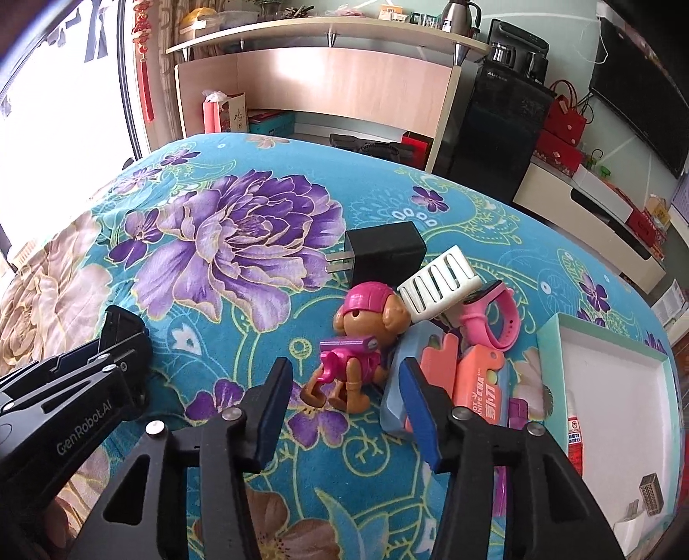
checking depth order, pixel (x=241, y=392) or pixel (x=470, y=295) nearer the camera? pixel (x=241, y=392)
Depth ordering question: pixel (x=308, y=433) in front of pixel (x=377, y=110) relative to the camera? yep
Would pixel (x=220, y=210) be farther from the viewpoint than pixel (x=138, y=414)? yep
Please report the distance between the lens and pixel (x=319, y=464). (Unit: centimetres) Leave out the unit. 12
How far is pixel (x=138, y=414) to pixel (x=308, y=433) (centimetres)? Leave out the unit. 10
